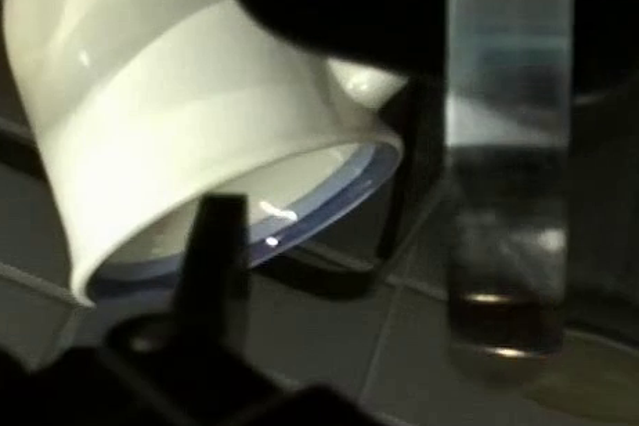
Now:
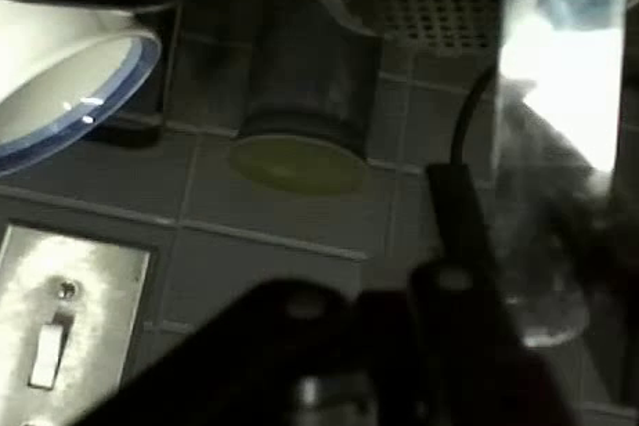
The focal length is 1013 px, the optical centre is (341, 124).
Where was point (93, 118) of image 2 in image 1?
[277, 242]
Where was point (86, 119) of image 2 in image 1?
[268, 242]
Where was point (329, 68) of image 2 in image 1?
out of view
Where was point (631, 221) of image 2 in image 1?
on the gripper
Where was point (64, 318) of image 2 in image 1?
out of view
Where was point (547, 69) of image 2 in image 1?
out of view
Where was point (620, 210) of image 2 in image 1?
on the gripper
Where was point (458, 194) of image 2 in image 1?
on the gripper
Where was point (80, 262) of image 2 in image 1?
out of view
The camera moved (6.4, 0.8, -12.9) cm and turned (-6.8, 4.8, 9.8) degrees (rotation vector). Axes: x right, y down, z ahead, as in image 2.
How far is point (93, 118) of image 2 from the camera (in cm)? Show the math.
Same point in image 1: (277, 242)
Lens distortion: small
Without the rotation = (277, 242) rotated by (6.8, -4.8, -9.8) degrees = (203, 139)
Parallax in x = 203 − 93 = 110 px
Pixels from centre = 203 − 341 = -138 px
Depth = (focal length × move right − pixels from centre × move ahead) ÷ parallax = (1013 × 6.4 − (-138) × (-12.9)) ÷ 110 = (6483.2 − 1780.2) ÷ 110 = 4703 ÷ 110 = 42.8 cm
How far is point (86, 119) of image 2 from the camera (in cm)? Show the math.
Same point in image 1: (268, 242)
Lens distortion: small
Without the rotation = (268, 242) rotated by (6.8, -4.8, -9.8) degrees = (194, 140)
Parallax in x = 194 − 86 = 108 px
Pixels from centre = 194 − 341 = -147 px
Depth = (focal length × move right − pixels from centre × move ahead) ÷ parallax = (1013 × 6.4 − (-147) × (-12.9)) ÷ 108 = (6483.2 − 1896.3) ÷ 108 = 4586.9 ÷ 108 = 42.5 cm
